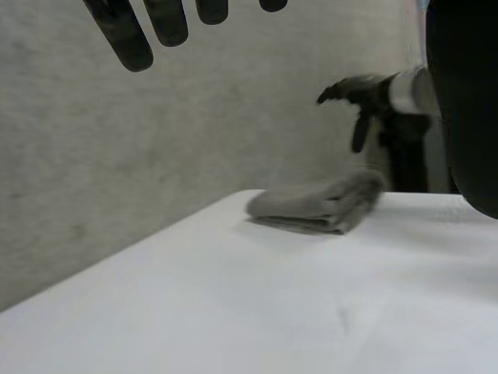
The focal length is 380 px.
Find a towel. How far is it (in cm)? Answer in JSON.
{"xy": [331, 206], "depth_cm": 61.6}
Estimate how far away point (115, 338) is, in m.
0.451
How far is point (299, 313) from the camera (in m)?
0.437
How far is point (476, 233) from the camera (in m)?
0.552
